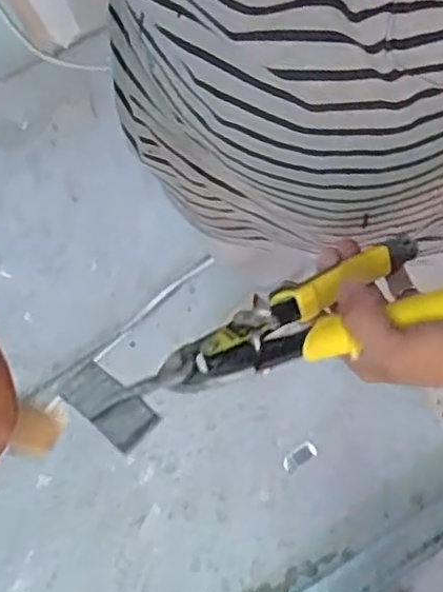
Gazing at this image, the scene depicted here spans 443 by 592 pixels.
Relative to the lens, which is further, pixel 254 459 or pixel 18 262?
pixel 18 262

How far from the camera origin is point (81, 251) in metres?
1.474

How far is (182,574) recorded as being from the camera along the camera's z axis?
1.298m

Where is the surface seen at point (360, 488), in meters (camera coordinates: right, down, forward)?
(0.268, 0.368, 1.285)

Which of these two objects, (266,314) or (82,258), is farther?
(82,258)

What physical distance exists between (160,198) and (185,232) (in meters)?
0.097

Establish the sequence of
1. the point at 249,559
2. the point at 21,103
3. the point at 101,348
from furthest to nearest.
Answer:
the point at 21,103 → the point at 101,348 → the point at 249,559

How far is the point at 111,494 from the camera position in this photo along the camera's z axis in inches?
53.37

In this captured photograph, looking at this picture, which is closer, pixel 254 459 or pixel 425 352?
pixel 425 352

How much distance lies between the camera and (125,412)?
0.424 m

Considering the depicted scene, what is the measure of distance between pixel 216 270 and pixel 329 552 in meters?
0.591

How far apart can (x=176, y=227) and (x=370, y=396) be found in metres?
0.541

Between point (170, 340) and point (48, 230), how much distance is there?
0.358 m

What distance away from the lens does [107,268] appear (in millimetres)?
1467

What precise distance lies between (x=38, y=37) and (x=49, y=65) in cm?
8.6

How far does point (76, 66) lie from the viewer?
156.0 centimetres

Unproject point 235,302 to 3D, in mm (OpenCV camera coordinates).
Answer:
(31, 13, 1375)

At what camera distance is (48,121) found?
1527 mm

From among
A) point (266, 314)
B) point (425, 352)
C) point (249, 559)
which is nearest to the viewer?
point (425, 352)

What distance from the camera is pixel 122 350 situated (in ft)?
4.630

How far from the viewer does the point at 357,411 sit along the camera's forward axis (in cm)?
133.2

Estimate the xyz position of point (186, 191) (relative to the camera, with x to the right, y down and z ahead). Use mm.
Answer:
(-29, -92, 599)

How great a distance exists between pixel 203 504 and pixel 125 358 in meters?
0.324
